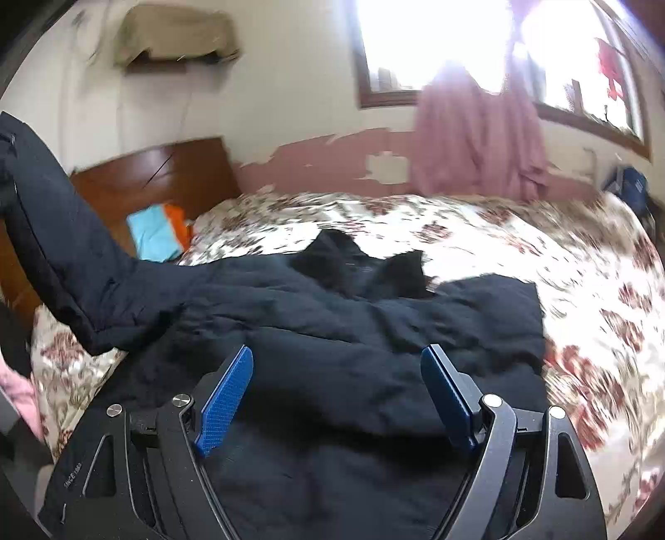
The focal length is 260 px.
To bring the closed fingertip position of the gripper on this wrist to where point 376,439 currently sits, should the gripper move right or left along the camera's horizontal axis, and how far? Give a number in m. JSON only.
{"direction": "right", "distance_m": 0.034}

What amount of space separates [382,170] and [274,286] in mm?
1029

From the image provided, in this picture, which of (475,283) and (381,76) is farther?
(381,76)

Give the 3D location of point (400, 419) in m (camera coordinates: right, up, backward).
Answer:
(0.054, -0.113, -0.183)

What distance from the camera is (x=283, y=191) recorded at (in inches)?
57.23

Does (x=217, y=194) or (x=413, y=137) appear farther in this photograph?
(x=217, y=194)

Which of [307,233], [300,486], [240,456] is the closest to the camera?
[300,486]

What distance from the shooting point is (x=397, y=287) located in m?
0.416

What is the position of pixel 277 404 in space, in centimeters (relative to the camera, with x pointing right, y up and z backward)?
(-5.3, -11.6, -21.7)

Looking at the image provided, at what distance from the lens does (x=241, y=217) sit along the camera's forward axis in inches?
47.26

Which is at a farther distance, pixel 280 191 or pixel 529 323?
pixel 280 191

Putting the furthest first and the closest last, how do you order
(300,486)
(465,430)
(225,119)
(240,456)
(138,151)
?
(225,119) → (138,151) → (240,456) → (300,486) → (465,430)

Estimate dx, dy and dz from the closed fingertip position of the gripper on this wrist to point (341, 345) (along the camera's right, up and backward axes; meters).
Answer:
(0.006, -0.027, -0.118)

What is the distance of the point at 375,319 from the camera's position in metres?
0.307

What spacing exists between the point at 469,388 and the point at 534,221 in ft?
3.052

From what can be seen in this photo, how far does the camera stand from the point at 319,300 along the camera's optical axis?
36.1 cm

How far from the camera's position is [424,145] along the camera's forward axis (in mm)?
1003

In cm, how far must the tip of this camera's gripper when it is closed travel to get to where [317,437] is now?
11.8

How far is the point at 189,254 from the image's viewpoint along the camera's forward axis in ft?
2.980

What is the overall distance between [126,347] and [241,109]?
1548 mm

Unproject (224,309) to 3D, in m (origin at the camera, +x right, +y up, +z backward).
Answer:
(-0.142, -0.036, -0.310)

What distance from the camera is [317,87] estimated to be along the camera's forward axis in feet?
3.487

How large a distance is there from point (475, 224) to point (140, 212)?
4.328 ft

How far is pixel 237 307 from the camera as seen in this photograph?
1.020ft

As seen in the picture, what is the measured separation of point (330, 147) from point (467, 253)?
1.036 m

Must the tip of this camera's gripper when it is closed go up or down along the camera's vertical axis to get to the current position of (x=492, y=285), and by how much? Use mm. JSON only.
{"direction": "up", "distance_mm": 31}

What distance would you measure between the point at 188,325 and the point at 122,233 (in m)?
0.788
